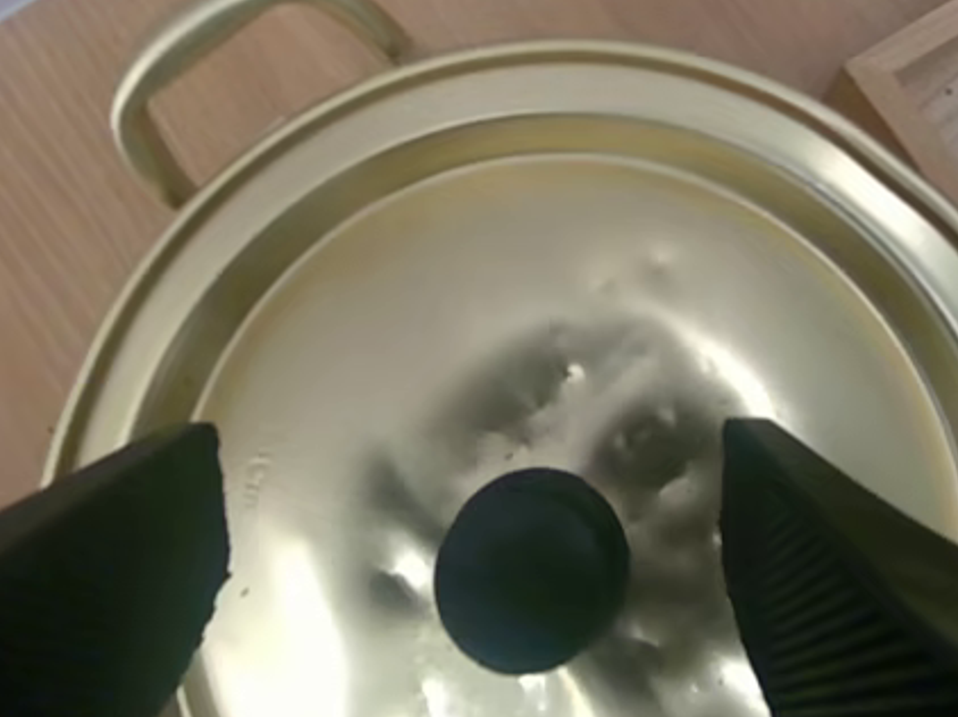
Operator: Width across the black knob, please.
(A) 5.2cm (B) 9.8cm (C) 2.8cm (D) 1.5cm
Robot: C
